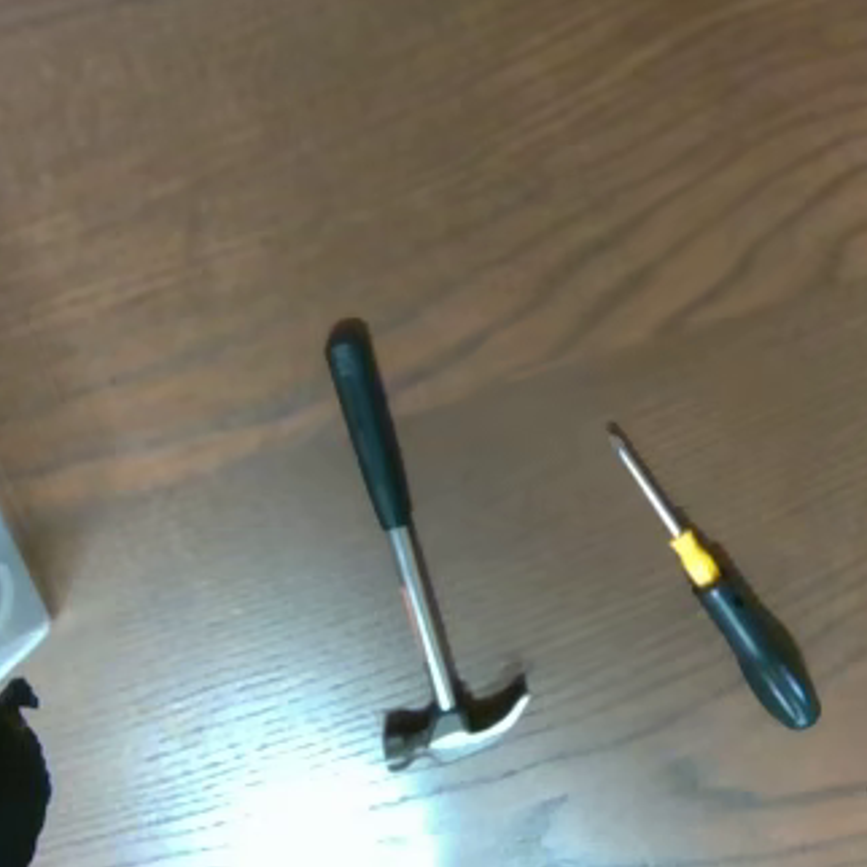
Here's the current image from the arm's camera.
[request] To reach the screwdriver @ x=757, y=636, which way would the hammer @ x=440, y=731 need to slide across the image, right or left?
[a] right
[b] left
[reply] [a] right
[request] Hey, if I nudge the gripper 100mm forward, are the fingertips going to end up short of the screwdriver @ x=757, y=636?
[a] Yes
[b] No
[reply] [a] Yes
